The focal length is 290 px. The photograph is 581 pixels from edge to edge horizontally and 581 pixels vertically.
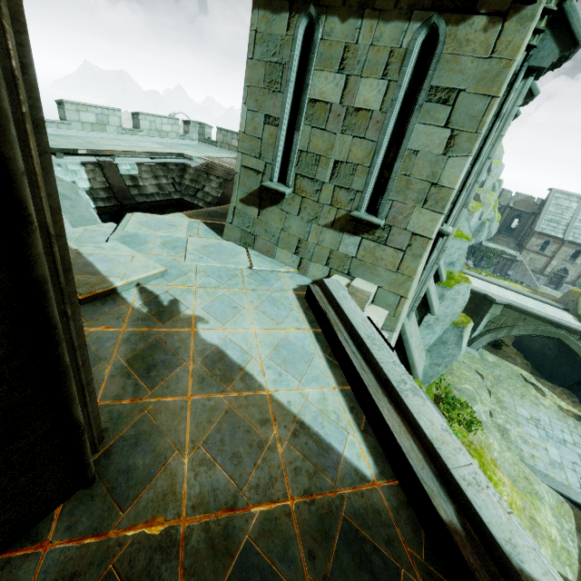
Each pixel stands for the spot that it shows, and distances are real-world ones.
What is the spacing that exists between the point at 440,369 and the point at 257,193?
46.4 ft

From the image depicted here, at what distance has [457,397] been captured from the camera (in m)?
18.0

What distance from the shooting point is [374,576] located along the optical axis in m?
1.78

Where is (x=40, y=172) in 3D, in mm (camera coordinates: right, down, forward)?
(-974, -458, 1131)

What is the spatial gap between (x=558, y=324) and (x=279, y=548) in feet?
86.7

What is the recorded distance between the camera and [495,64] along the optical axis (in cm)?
309

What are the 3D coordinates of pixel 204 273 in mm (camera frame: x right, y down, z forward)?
(-1323, -259, 4480)

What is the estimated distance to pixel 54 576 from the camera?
4.96 ft

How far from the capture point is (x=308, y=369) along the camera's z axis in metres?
3.17

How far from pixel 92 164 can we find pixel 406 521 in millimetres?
13912

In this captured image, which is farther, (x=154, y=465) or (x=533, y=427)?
(x=533, y=427)

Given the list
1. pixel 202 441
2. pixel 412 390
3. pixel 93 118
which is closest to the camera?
pixel 202 441

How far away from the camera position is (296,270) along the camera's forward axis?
5.14 meters

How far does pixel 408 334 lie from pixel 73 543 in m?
5.86

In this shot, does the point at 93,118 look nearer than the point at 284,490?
No

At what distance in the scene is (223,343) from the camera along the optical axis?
3252 mm

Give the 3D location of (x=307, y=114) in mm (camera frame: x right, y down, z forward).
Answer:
(245, -2563, 4238)

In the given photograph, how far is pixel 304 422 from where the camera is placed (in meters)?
2.60

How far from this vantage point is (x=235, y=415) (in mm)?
2521

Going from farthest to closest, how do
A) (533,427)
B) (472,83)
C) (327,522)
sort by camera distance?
(533,427)
(472,83)
(327,522)

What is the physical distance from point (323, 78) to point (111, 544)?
5.14 meters

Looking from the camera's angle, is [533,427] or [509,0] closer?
[509,0]

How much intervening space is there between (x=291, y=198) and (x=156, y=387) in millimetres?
3486
